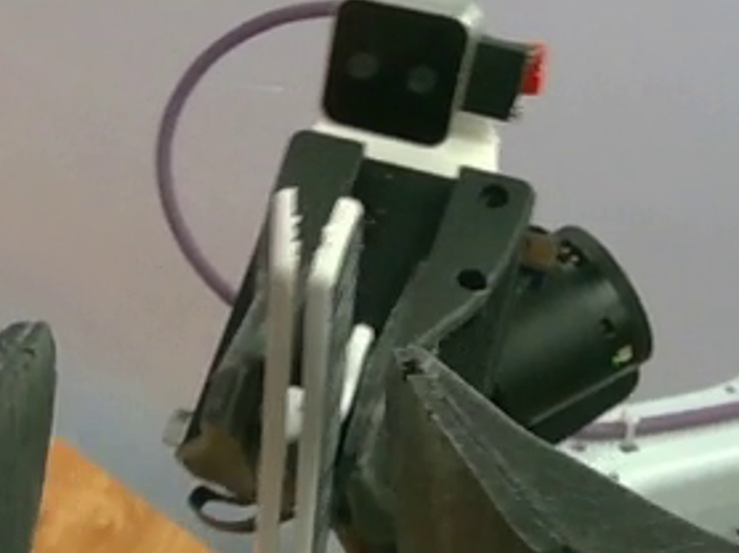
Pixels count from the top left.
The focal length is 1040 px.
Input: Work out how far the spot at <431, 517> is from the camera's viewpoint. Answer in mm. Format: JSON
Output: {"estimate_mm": 117}
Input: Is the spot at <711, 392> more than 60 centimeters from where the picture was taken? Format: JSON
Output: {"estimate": false}
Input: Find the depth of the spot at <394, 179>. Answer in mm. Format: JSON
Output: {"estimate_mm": 295}
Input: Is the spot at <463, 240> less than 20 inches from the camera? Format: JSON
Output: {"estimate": true}
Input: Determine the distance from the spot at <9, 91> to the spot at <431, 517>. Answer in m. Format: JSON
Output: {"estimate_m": 0.774}
